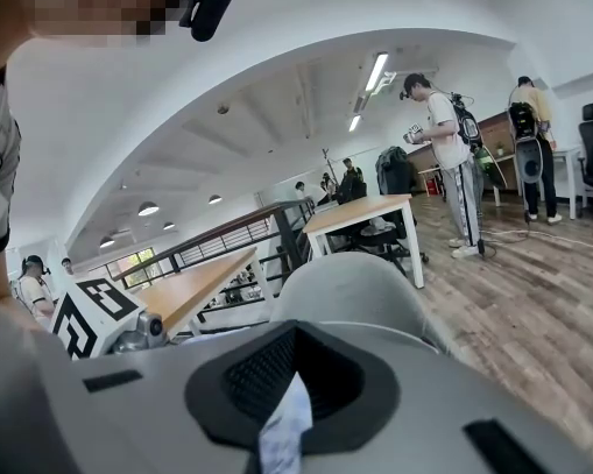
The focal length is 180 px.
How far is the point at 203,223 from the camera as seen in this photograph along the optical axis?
19.442 feet

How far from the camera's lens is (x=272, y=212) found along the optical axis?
1.313 metres

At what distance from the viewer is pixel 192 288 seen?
0.704 metres

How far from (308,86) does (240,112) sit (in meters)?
1.514

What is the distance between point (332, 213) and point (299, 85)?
9.833 feet

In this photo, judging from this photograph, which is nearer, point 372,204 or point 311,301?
point 311,301

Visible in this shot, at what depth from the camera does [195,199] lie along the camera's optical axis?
580.5cm

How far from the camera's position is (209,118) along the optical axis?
303.0cm

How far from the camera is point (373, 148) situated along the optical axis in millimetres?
4703

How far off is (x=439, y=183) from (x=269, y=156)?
477.5 centimetres

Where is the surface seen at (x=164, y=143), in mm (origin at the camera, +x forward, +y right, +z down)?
(3095, -2876, -2028)

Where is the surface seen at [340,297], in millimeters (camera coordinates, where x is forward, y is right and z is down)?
(344, 90, 125)

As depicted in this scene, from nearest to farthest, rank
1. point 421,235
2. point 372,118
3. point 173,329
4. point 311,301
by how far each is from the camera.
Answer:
point 311,301 < point 173,329 < point 421,235 < point 372,118

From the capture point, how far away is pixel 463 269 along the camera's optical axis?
108.1 centimetres

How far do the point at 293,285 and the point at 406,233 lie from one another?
1.296m

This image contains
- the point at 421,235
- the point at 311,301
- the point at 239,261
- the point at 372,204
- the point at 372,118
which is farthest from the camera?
the point at 372,118

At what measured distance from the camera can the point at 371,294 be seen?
314 millimetres

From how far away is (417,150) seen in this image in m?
3.787

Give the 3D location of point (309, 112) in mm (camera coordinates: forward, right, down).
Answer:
(3912, 299, -3152)

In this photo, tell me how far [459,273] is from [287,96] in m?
4.218

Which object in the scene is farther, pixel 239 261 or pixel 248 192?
pixel 248 192

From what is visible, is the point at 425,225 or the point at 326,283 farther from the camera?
the point at 425,225

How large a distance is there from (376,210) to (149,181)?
19.273 feet
